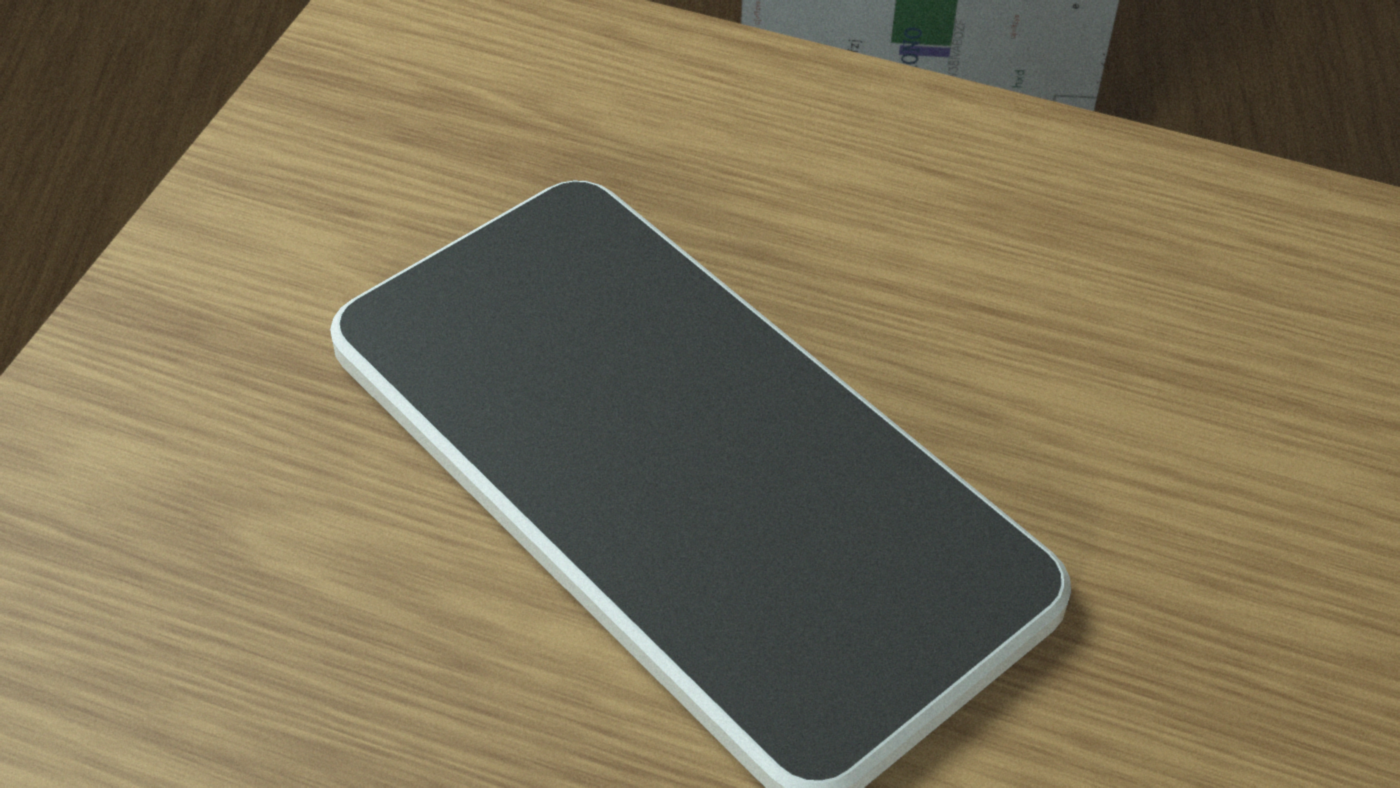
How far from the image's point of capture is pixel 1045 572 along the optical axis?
35.0 centimetres

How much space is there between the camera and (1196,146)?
1.446 feet

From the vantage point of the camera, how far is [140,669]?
0.34m

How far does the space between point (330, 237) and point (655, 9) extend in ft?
0.36

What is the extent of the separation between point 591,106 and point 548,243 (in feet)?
0.18

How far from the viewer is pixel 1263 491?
374 millimetres

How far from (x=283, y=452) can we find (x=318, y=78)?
115 millimetres

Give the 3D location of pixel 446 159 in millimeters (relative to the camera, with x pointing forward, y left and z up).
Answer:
(433, 58, 54)

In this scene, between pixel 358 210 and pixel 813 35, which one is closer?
pixel 358 210

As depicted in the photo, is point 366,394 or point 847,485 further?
point 366,394

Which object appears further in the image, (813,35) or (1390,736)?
(813,35)

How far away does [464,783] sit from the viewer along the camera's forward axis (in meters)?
0.33

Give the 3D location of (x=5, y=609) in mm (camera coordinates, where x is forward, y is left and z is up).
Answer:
(351, 130, -40)

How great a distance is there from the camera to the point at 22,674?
0.34 meters

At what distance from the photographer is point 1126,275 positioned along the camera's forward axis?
16.25 inches

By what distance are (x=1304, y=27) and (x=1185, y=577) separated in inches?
105.68

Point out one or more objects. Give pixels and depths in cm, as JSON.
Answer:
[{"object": "phone", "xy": [704, 486], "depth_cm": 36.2}]

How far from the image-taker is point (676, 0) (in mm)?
2864
